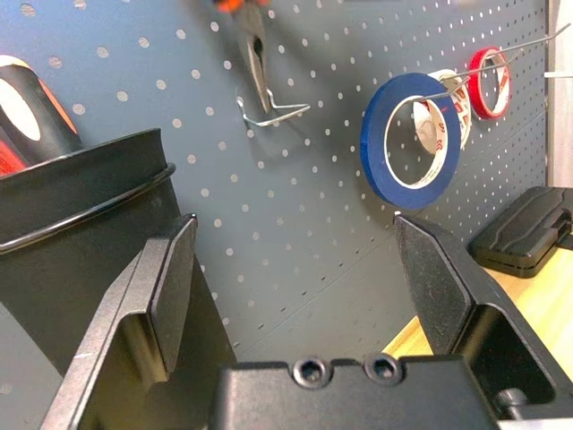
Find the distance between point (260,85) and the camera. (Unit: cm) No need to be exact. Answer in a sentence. Seen from the camera, point (260,85) lies at a depth of 26 cm.
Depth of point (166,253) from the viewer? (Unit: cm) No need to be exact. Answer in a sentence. From the viewpoint of this photo, point (166,253) is 10 cm away.
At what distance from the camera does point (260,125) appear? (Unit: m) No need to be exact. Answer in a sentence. Looking through the camera, point (260,125) is about 0.26 m away.
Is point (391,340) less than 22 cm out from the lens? no
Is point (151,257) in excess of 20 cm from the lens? no
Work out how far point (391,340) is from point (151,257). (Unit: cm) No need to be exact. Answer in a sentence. Measured in 3D, the distance from point (391,340) to point (151,257) is 42 cm.
